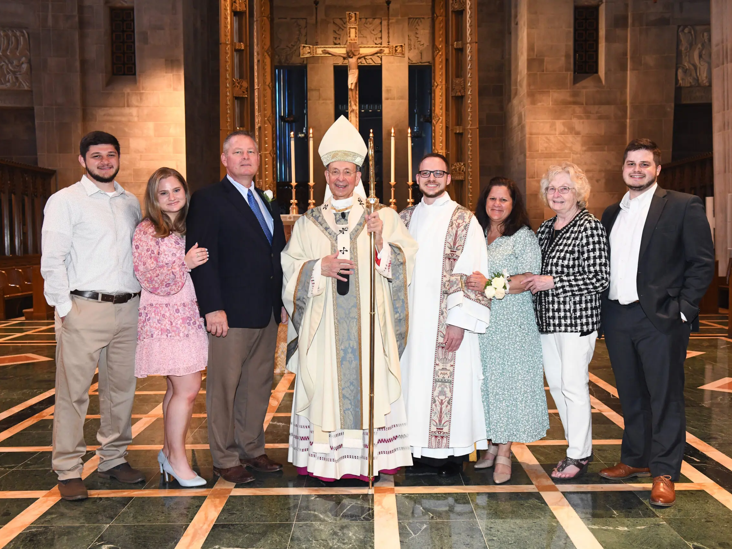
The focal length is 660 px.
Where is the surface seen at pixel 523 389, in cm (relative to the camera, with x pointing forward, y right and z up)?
(356, 85, -62)

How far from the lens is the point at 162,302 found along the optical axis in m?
3.41

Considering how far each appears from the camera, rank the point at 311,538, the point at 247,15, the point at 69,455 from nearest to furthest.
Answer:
1. the point at 311,538
2. the point at 69,455
3. the point at 247,15

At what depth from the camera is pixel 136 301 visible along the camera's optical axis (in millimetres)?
3585

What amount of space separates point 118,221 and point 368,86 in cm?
1448

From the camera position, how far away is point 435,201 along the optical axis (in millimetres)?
3722

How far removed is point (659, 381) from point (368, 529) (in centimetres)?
162

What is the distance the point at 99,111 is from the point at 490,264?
13215 millimetres

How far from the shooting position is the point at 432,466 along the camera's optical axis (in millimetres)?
3697

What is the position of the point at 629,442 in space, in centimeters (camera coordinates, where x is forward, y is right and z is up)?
(357, 143, -91)

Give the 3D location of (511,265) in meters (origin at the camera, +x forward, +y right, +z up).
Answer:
(3.61, 0.80, 0.05)

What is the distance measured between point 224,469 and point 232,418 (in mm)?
273

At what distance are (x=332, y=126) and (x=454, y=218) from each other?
85 centimetres

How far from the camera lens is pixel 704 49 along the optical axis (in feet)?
47.4

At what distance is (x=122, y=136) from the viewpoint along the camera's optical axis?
14.5m

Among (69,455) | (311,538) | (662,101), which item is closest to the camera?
(311,538)

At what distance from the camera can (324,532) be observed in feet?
9.61

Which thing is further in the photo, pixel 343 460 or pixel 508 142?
pixel 508 142

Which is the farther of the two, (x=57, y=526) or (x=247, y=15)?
(x=247, y=15)

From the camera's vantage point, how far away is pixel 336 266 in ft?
11.0

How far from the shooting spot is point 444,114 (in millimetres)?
9301

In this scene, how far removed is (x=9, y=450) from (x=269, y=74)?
654 centimetres

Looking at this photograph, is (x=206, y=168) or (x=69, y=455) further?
(x=206, y=168)
